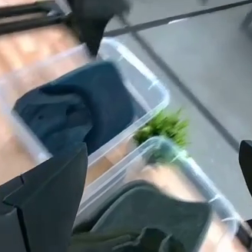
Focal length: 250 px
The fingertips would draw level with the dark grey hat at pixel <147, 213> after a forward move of 23.6 cm.
